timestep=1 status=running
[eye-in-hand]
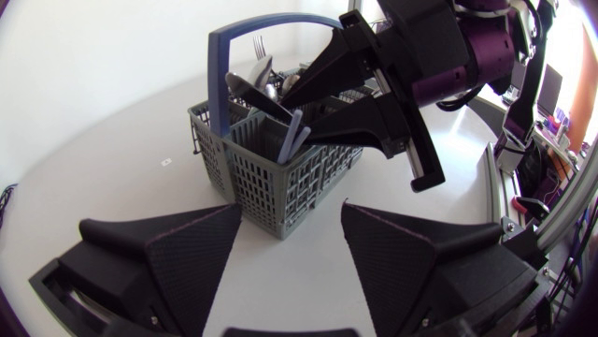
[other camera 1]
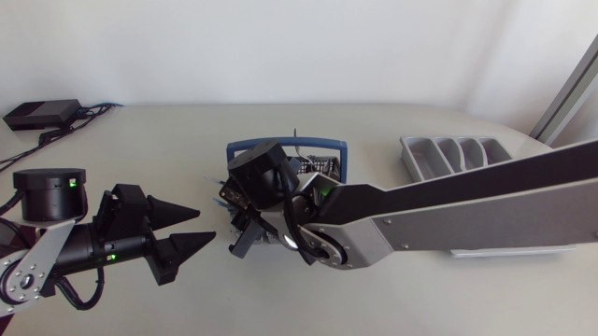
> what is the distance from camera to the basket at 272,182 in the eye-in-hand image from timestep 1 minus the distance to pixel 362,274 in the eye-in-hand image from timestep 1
~3.5 in
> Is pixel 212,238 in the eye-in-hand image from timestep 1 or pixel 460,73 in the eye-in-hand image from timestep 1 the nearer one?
pixel 212,238 in the eye-in-hand image from timestep 1
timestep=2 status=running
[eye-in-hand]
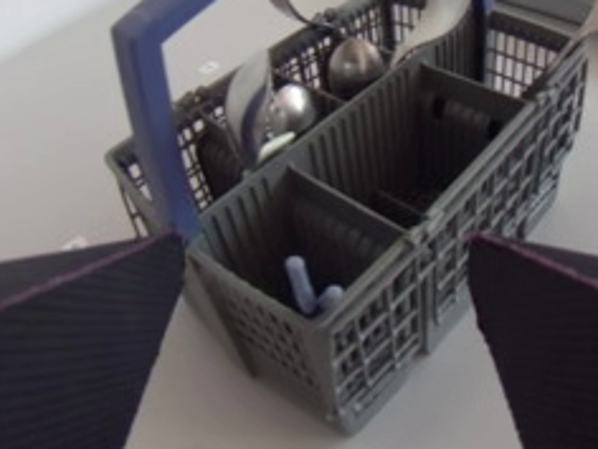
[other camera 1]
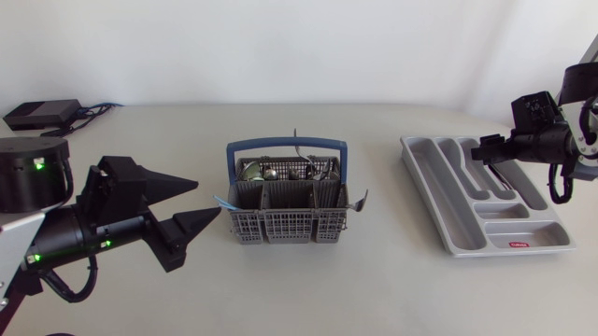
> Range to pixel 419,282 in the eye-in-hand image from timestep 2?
~9.0 in
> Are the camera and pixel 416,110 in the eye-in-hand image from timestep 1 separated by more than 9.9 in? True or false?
false
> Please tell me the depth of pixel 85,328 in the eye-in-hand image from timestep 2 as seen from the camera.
~2.9 in
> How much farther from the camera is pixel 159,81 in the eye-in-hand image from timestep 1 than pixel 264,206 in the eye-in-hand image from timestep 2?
12.6 in
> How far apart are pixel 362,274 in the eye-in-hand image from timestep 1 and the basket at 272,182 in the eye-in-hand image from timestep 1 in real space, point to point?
~4.1 in
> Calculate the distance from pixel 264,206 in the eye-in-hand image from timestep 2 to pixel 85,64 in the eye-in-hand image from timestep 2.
~17.2 in
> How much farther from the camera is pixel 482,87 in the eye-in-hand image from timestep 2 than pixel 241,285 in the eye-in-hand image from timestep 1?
3.7 in
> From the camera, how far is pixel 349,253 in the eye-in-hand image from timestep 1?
~8.5 in
